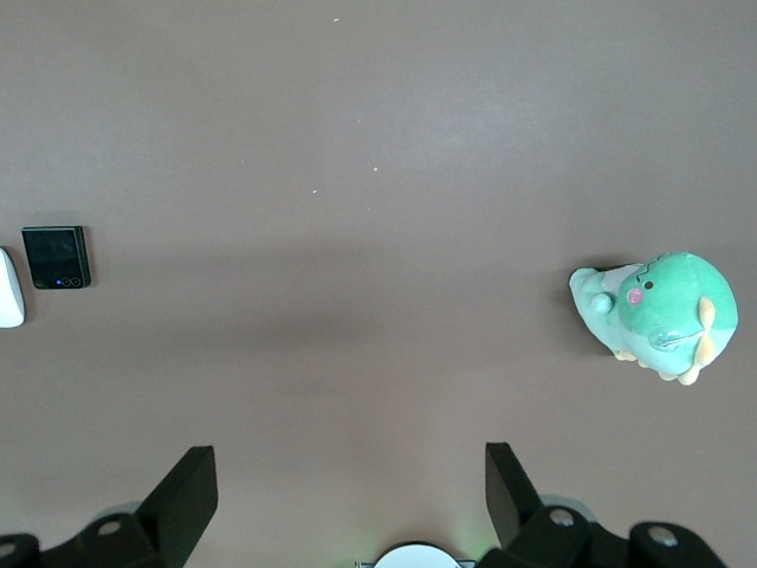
- Could you tell me the width of the small black nearly square phone (centimeters)? Format: JSON
- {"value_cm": 7.8}
- Between the small black nearly square phone located at [56, 249] and the white mouse located at [12, 301], what's the distance (centimeters)? Format: JSON
- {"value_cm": 10.2}
- how far away is the small black nearly square phone from the camera in this shot
Give it in centimeters. Format: JSON
- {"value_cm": 60.2}
